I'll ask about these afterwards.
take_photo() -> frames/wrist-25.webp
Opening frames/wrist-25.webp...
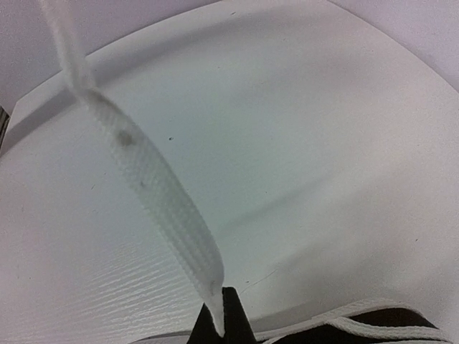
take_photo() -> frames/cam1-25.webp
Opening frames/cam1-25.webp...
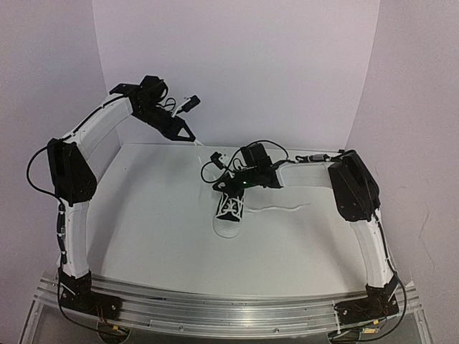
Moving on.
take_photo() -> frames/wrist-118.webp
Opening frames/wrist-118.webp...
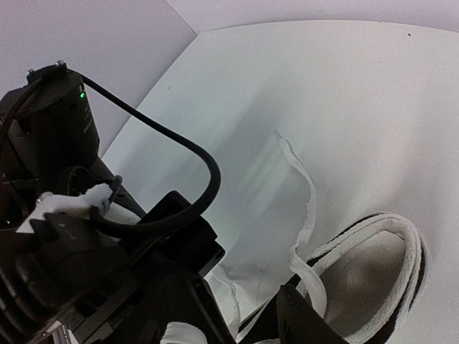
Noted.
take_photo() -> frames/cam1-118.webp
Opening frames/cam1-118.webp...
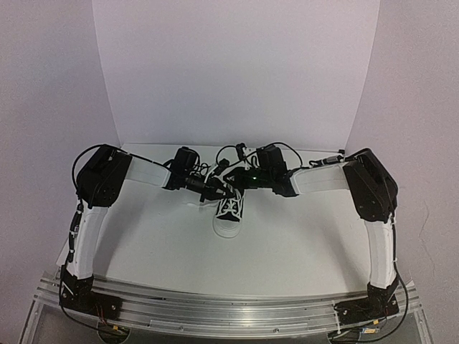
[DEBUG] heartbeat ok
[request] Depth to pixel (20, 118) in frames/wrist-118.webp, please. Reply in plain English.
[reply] The camera is 97mm from pixel (20, 118) in frames/wrist-118.webp.
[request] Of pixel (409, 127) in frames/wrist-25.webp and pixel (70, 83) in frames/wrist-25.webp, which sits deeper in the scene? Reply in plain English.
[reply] Pixel (70, 83) in frames/wrist-25.webp is deeper.
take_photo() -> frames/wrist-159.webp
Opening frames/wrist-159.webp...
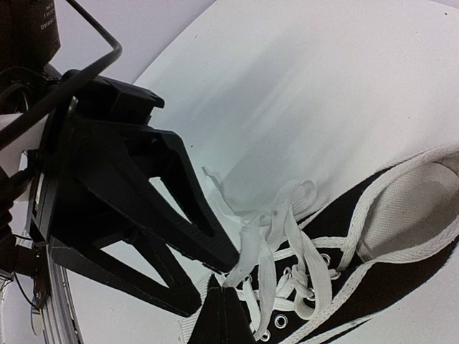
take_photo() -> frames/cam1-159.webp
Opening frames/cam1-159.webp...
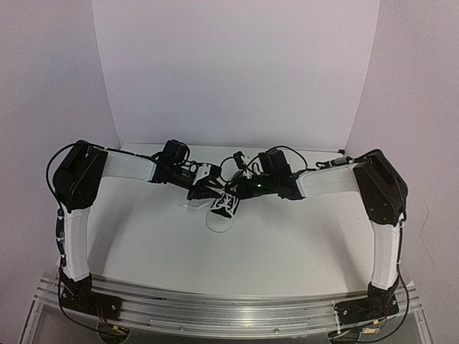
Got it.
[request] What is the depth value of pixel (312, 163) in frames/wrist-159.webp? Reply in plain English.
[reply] 213mm, roughly.
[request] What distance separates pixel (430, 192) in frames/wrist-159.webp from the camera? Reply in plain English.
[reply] About 118mm from the camera.
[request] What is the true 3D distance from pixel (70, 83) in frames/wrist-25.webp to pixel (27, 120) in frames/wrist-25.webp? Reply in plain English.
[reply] My estimate is 110mm.
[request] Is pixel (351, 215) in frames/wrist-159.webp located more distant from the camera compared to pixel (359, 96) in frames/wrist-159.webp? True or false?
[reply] false
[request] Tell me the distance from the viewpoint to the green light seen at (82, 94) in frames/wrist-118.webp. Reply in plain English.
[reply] Roughly 122mm from the viewpoint.
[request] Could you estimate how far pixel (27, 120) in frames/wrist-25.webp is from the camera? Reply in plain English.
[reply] Depth: 353mm.
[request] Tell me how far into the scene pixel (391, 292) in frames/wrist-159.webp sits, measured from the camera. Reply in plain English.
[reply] About 90mm from the camera.
